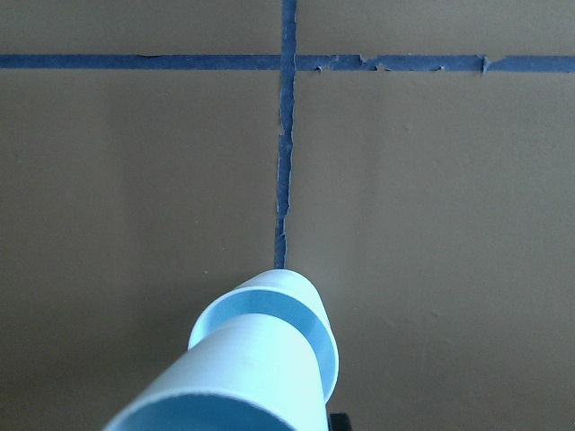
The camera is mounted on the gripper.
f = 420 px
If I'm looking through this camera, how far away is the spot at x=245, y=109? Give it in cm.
28.1
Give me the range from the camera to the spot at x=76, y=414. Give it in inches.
12.6
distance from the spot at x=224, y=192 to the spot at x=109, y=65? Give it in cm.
11.9
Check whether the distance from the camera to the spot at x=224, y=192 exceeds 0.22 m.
yes
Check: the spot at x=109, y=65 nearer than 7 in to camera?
no
